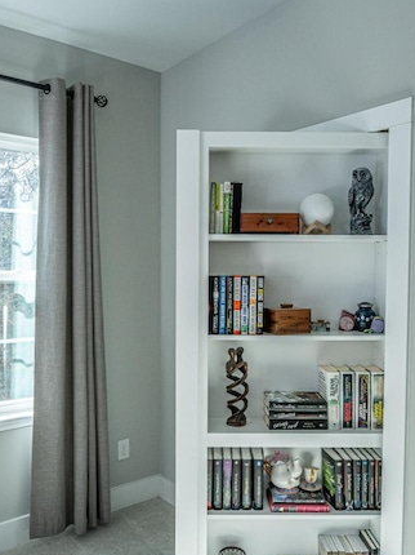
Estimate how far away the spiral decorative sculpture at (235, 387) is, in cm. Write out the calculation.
Edges: (237, 347), (238, 427)
True span ≈ 33.3 cm
Apparent span = √((238 − 237)² + (427 − 347)²) = 80 px
Focal length ≈ 560 px
Depth = focal length × true span / apparent span = 560 × 33.3 / 80 = 233.1 cm
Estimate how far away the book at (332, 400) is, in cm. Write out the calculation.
Edges: (330, 365), (330, 429)
True span ≈ 25.3 cm
Apparent span = 429 − 365 = 64 px
Depth = focal length × true span / apparent span = 560 × 25.3 / 64 = 221.4 cm
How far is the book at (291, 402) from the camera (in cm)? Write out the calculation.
Edges: (264, 402), (326, 403)
True span ≈ 25.5 cm
Apparent span = √((326 − 264)² + (403 − 402)²) = 62 px
Depth = focal length × true span / apparent span = 560 × 25.5 / 62 = 230.3 cm
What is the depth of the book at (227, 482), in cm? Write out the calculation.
Edges: (227, 448), (227, 509)
True span ≈ 24.8 cm
Apparent span = 509 − 448 = 61 px
Depth = focal length × true span / apparent span = 560 × 24.8 / 61 = 227.7 cm
